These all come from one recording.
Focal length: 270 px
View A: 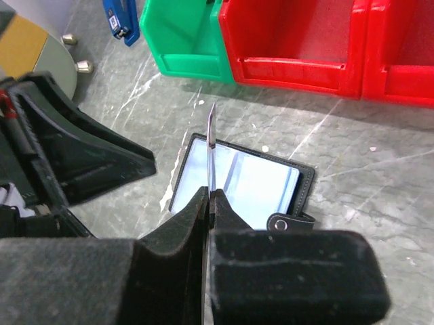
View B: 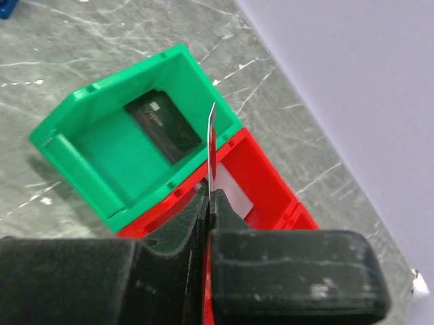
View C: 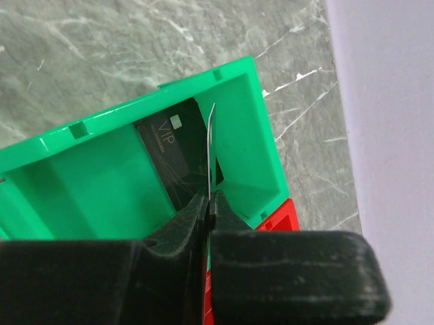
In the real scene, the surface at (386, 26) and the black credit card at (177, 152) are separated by 0.332 meters, point to point.
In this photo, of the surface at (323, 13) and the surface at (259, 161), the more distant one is the surface at (323, 13).
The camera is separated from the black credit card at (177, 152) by 0.240 meters.
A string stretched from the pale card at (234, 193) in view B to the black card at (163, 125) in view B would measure 0.135 meters.
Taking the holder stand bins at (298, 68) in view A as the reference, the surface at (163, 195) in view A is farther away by 0.138 meters.
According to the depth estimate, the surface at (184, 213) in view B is 0.103 meters from the camera.
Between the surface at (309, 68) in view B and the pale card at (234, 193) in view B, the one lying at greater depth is the surface at (309, 68) in view B.
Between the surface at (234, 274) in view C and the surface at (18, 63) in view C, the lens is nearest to the surface at (234, 274) in view C.
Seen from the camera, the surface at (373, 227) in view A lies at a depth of 0.209 meters.
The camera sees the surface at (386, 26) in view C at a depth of 0.353 meters.
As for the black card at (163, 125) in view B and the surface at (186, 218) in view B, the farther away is the black card at (163, 125) in view B.
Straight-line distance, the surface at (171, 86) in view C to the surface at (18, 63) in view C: 0.106 meters.
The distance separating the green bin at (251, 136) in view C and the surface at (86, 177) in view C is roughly 0.129 meters.
